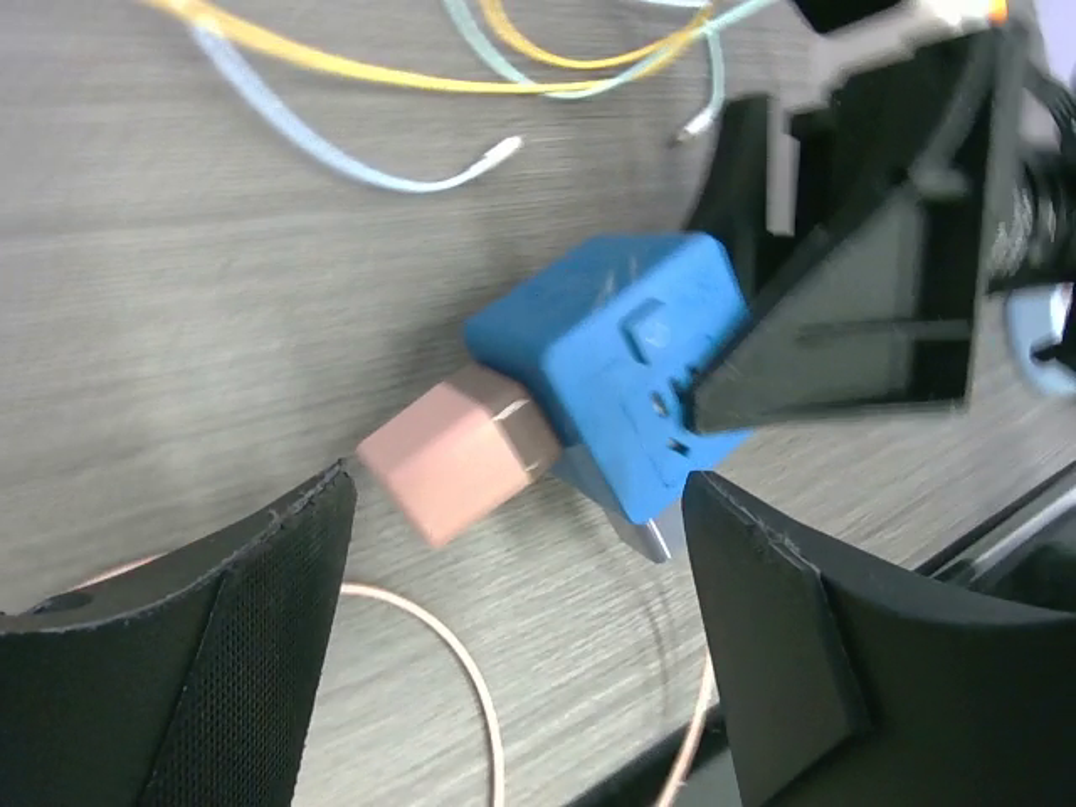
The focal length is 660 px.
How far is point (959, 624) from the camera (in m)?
0.063
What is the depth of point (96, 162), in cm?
19.0
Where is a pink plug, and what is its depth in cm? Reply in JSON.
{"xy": [453, 456], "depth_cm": 16.3}
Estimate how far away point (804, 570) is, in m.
0.090
